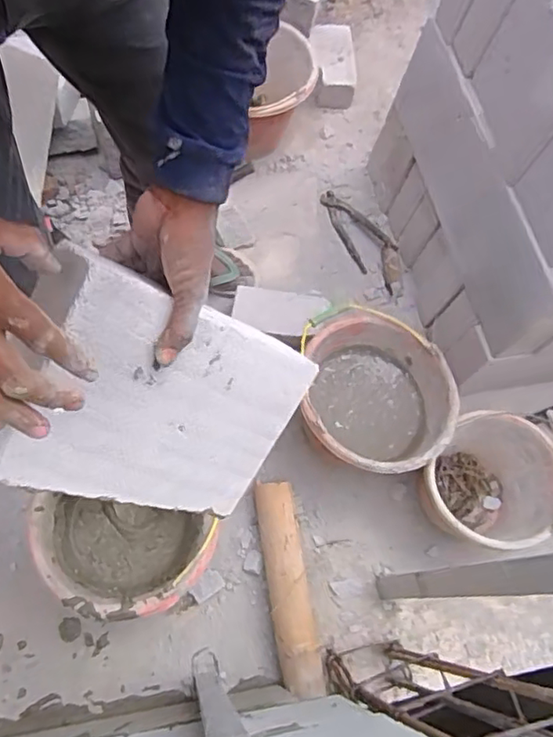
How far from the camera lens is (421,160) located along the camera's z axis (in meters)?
1.25

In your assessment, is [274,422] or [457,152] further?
[457,152]

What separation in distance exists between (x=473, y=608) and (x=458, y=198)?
74.0 cm

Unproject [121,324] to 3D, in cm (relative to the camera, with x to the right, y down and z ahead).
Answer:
(-13.0, -3.5, 47.5)

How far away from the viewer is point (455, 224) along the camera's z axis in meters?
1.16

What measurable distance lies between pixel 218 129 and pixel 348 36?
1.29 m

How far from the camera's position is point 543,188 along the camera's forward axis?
94.1cm

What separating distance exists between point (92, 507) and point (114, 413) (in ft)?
1.85

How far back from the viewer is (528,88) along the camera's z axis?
0.94 meters

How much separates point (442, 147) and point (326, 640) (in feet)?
3.03

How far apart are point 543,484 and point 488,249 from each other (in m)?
0.42

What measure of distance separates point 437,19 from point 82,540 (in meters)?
1.11

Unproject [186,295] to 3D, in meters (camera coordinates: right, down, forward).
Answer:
(-0.077, -0.058, 0.484)

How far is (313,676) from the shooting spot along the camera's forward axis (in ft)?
3.17

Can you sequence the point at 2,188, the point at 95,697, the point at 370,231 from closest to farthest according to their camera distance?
the point at 2,188, the point at 95,697, the point at 370,231

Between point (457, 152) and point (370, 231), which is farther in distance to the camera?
point (370, 231)

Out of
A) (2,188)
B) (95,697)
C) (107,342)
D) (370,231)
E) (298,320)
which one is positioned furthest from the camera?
(370,231)

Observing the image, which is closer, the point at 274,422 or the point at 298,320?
the point at 274,422

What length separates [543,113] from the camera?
3.019 ft

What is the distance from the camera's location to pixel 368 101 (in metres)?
1.55

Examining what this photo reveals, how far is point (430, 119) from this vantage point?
3.934ft

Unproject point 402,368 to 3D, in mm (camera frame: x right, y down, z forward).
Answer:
(225, 3, 1164)

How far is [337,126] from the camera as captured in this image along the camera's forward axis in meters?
1.52
